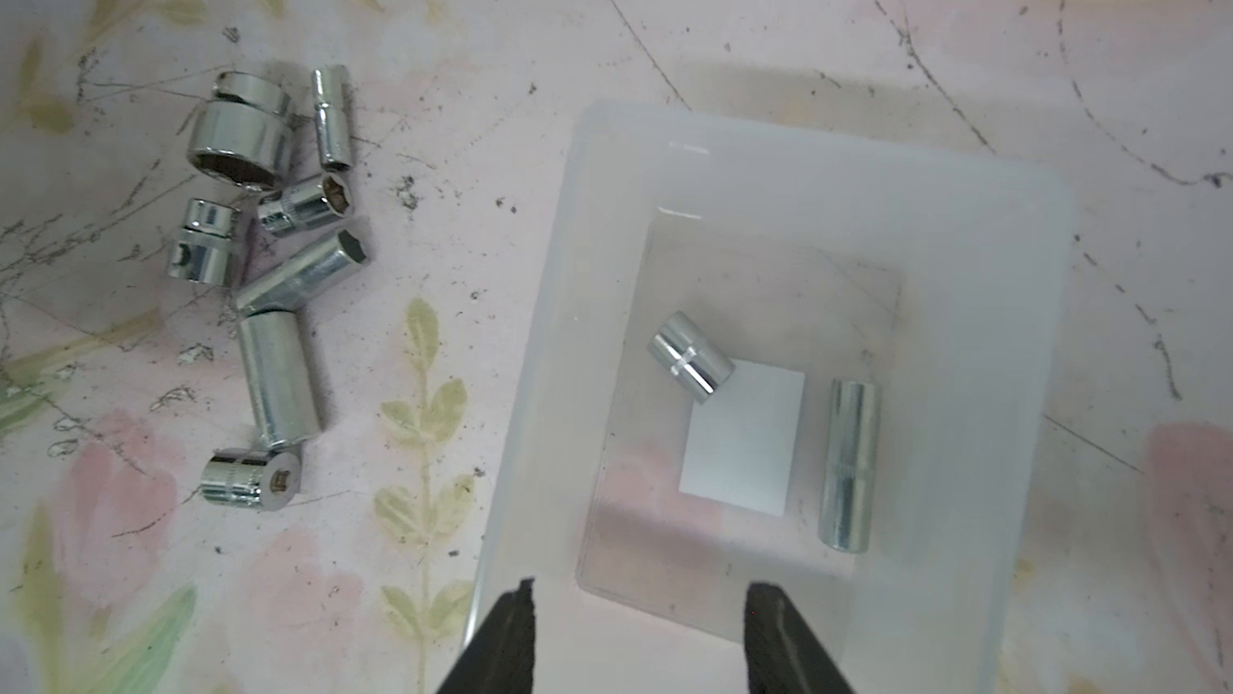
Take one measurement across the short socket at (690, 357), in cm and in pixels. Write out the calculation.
True span ~ 2.8 cm
Edge pixels: (660, 326), (719, 386)
Span in pixels = sqrt((719 - 660)**2 + (386 - 326)**2) = 84 px
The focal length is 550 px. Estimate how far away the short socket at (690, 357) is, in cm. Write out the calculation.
Depth = focal length * true span / span in pixels = 550 * 2.8 / 84 = 18.3 cm
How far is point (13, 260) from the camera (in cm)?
24.7
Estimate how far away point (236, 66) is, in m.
0.24
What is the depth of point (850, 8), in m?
0.20
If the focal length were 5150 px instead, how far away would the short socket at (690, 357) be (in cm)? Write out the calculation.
Depth = focal length * true span / span in pixels = 5150 * 2.8 / 84 = 171.7 cm
